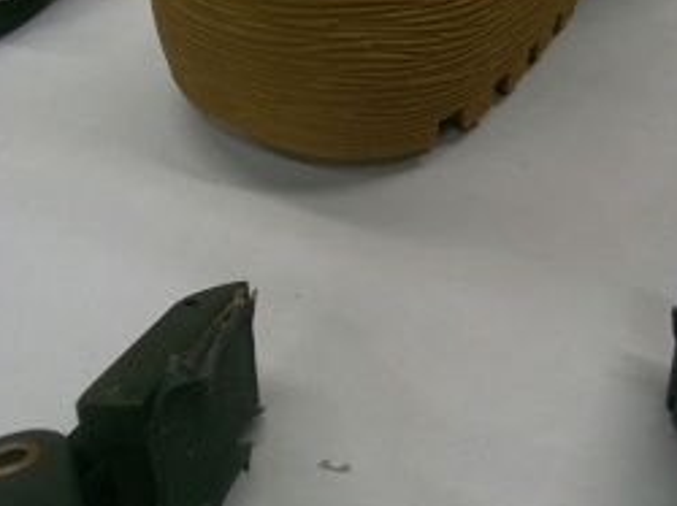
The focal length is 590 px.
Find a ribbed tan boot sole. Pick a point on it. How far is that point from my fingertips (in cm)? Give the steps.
Where the fingertips would meet: at (459, 320), depth ~ 11.2 cm
Ribbed tan boot sole: at (331, 55), depth ~ 11.4 cm
Forward = object depth - fingertip depth = 11.4 - 11.2 = 0.2 cm
Right of the fingertips ~ -2.5 cm
Down from the fingertips ~ -5.1 cm
Straight-line distance = sqrt(forward**2 + right**2 + down**2) = sqrt(0.2**2 + (-2.5)**2 + (-5.1)**2) = 5.7 cm
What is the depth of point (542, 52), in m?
0.17
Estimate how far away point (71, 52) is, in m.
0.17
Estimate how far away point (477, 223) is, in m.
0.13
